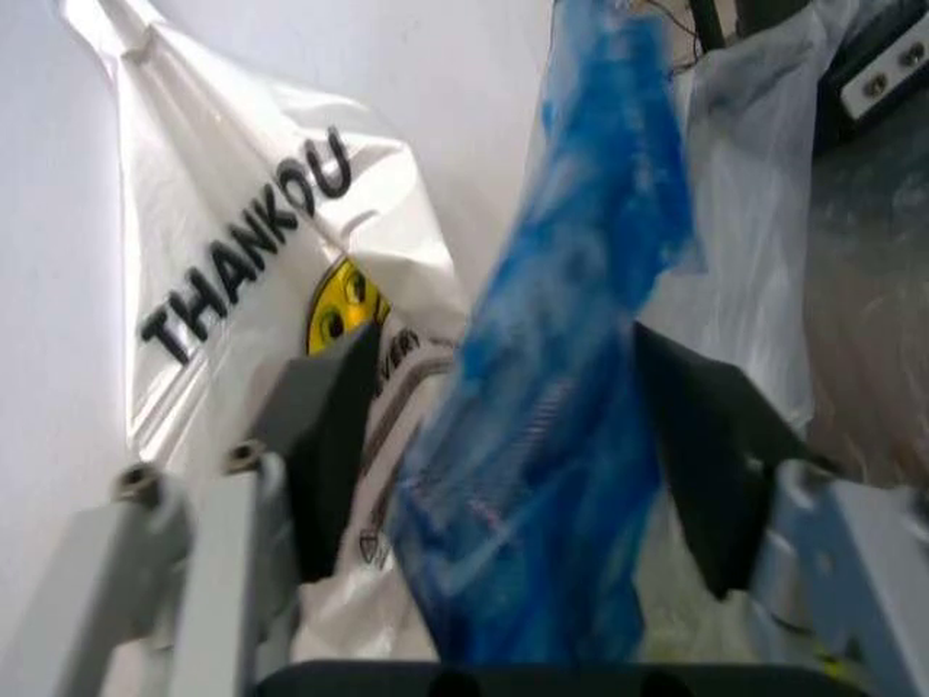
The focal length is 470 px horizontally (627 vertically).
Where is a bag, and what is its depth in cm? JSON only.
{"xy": [282, 228], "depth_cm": 36.8}
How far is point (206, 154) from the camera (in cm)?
33.5
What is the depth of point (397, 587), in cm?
41.4
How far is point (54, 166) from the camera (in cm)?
29.4
